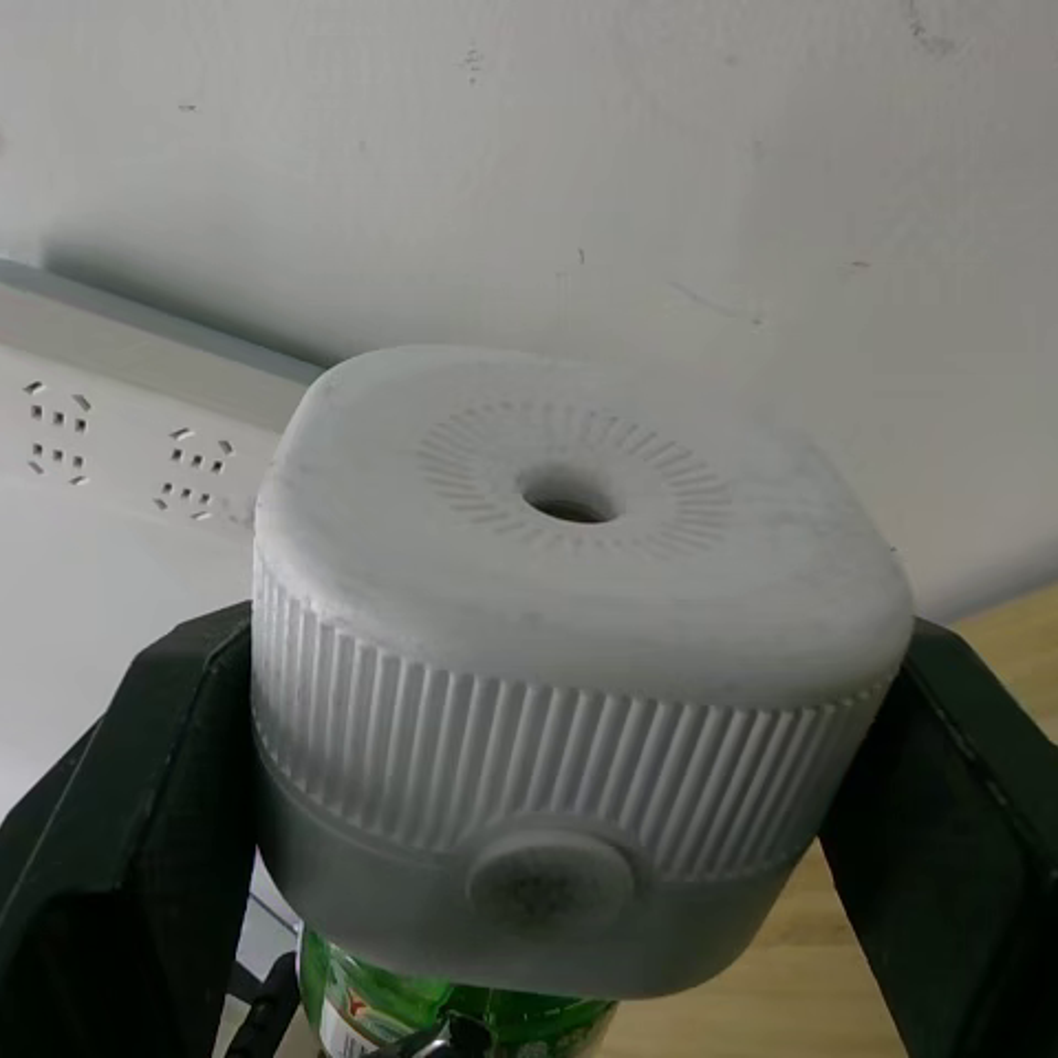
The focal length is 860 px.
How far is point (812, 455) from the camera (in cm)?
8.9
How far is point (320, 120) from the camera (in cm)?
19.2
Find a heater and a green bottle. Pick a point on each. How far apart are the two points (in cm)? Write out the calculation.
Heater: pixel (571, 664), depth ~ 6.2 cm
Green bottle: pixel (430, 1019), depth ~ 9.0 cm
Gap in the image plane ~ 4.3 cm
Depth gap = 9.0 - 6.2 = 2.8 cm
Total distance = sqrt(gap in the image plane**2 + depth gap**2) = sqrt(4.3**2 + 2.8**2) = 5.1 cm
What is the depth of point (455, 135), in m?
0.191
